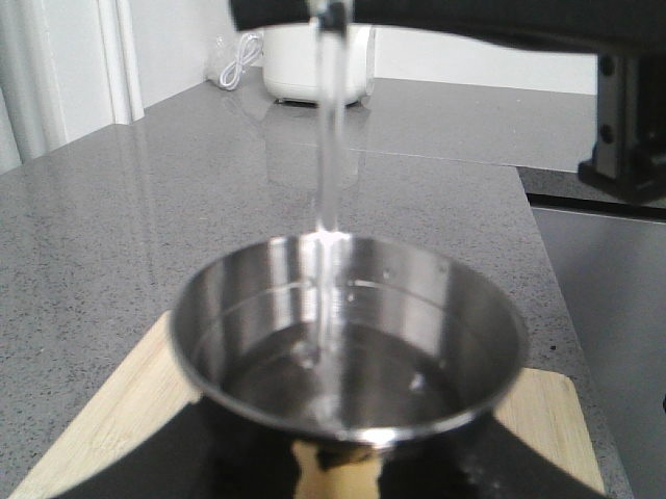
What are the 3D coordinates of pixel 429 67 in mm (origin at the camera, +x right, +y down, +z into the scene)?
(233, -394, 1256)

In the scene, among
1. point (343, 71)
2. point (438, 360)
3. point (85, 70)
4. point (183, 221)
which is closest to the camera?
point (343, 71)

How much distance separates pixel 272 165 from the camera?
69.7cm

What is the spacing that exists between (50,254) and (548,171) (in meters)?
0.634

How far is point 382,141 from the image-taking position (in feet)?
2.683

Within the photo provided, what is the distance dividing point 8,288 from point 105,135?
0.410 m

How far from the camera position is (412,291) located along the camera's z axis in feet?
0.467

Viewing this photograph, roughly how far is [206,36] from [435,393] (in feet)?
3.634

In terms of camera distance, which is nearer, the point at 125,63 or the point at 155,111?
the point at 125,63

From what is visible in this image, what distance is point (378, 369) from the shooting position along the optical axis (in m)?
0.146

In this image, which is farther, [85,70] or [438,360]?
[85,70]

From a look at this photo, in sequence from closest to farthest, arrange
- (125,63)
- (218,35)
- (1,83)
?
(1,83) < (125,63) < (218,35)

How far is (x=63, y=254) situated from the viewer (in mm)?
466

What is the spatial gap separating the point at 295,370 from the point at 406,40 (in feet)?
3.970

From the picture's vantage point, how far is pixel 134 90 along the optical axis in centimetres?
84.5

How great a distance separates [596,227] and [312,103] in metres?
0.548

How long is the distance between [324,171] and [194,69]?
100.3cm

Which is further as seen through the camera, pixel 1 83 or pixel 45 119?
pixel 45 119

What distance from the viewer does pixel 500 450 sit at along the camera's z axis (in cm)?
7.0

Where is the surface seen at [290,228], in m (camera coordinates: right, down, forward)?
(-0.045, 0.000, 0.535)

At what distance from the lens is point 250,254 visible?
137 mm

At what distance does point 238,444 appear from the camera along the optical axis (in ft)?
0.236

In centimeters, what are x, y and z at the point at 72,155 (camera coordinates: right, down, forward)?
(-34.8, -9.7, 68.9)
